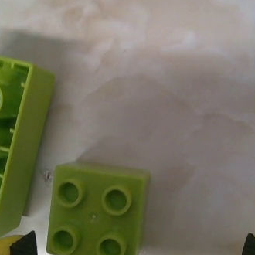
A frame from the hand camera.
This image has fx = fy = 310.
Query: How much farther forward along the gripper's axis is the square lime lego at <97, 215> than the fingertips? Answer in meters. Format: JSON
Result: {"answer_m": 0.011}
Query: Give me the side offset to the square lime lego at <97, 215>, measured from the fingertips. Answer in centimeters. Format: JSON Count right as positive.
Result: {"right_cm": -1.4}
